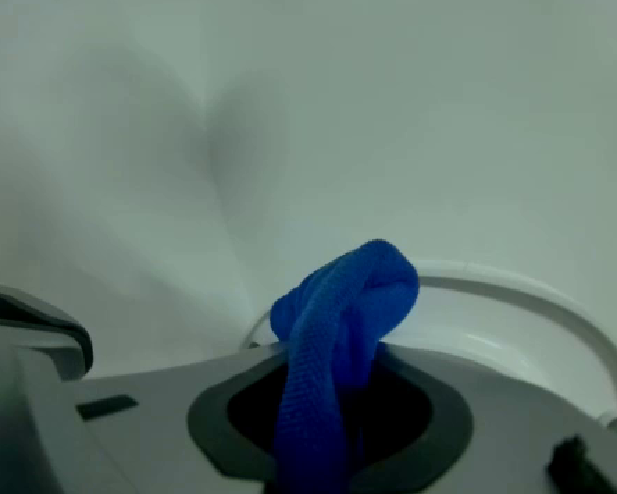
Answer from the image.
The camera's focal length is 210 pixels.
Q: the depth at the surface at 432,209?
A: ~29.6 cm
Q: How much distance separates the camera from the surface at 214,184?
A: ~55.6 cm
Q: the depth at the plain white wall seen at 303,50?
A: ~31.2 cm
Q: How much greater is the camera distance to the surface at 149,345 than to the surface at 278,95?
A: ~6.7 cm
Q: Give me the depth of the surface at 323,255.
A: ~46.0 cm
